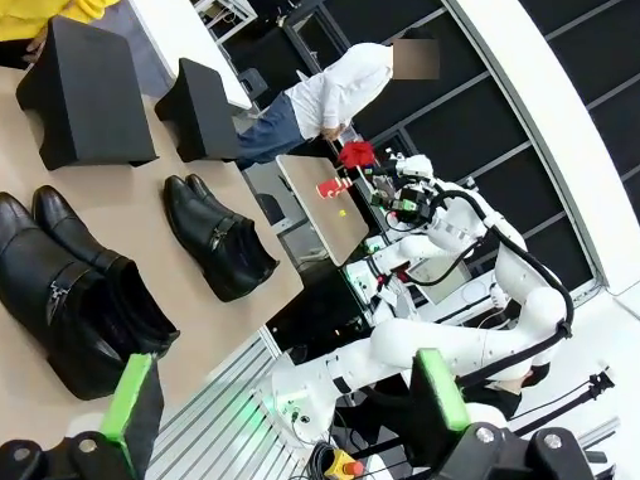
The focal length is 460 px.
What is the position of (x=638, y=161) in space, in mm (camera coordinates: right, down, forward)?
(3003, -717, 3528)

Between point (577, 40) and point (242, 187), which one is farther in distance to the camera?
point (577, 40)

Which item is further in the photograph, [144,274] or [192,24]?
[192,24]

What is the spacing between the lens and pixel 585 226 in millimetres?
3749

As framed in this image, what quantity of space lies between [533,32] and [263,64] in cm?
283.5

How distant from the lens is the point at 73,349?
422mm

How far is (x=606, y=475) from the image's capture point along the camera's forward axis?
3.206 ft

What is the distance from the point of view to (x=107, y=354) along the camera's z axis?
0.439 m

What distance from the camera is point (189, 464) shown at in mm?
722

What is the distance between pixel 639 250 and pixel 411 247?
9.773ft

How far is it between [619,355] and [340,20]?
13.185 feet

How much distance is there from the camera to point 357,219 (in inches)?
112.03

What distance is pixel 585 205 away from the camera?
3694 millimetres

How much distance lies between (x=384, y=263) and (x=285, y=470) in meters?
1.347

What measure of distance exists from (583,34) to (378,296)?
129.95 inches

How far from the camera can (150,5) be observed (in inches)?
50.77

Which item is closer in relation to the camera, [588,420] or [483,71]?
[588,420]

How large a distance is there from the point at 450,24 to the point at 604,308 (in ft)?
9.961

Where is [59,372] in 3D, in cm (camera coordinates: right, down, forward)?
(-28.9, 15.0, 44.0)

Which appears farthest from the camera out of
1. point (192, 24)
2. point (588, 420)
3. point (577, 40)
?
point (577, 40)

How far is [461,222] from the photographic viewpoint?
3.826 feet

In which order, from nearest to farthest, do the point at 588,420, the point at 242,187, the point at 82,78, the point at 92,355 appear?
the point at 92,355 → the point at 82,78 → the point at 242,187 → the point at 588,420

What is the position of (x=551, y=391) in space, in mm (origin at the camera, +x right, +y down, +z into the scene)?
(1792, 1155, 3084)
